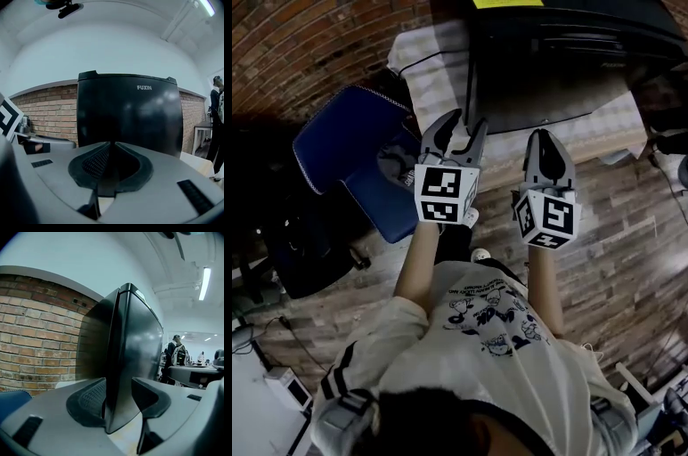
The surface at x=134, y=348 sits 15.0 cm from the camera.
The surface at x=162, y=306 lies at roughly 218.4 cm from the camera.
The surface at x=83, y=303 appears at a camera distance of 48.9 cm.
The surface at x=124, y=344 lies at roughly 13.0 cm from the camera.
The distance between the lens and the surface at x=128, y=399 is 15.5 cm.
A straight line from the surface at x=124, y=344 to the surface at x=128, y=399 would be 16.5 cm long.
The range from the camera to the surface at x=114, y=297 is 15.9 cm.
The range from the camera to the surface at x=147, y=322 is 17.4 cm.
